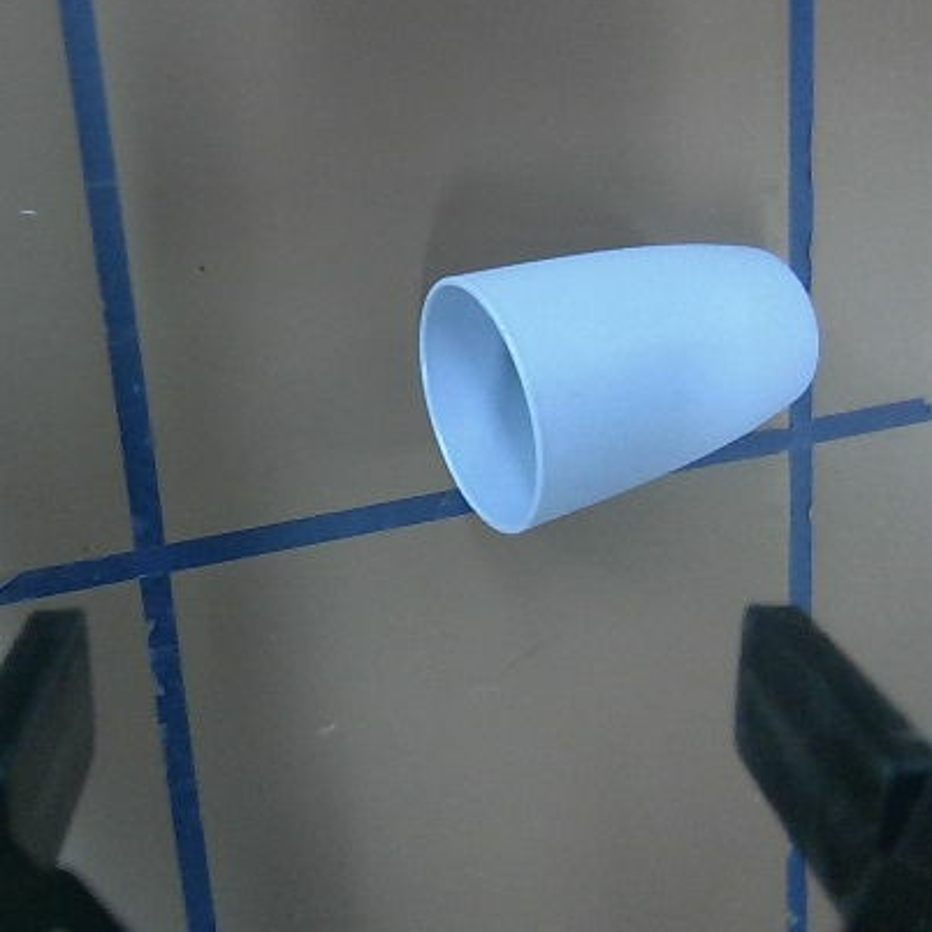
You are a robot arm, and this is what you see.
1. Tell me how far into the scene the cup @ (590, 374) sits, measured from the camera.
About 28.8 cm.
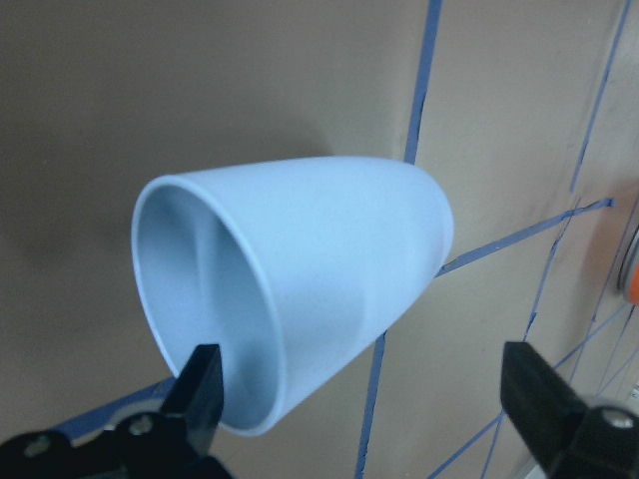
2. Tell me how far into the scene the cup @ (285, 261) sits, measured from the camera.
About 12.2 cm.
